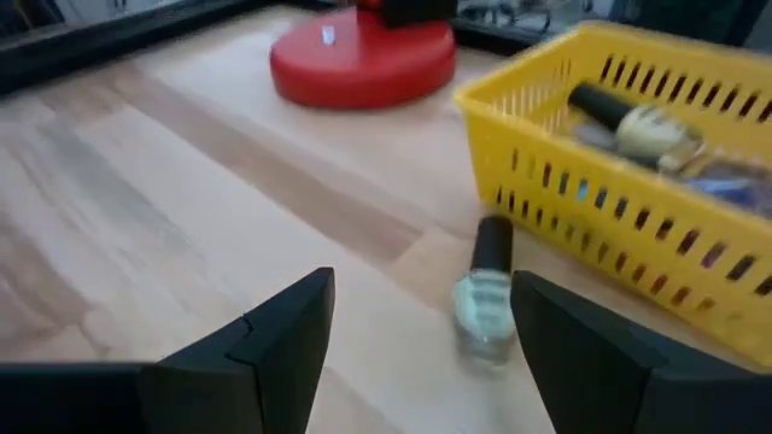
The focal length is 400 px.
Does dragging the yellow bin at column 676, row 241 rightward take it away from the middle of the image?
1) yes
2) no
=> 1
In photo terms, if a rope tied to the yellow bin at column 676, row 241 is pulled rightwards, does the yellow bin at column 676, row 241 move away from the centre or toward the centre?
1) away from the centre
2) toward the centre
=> 1
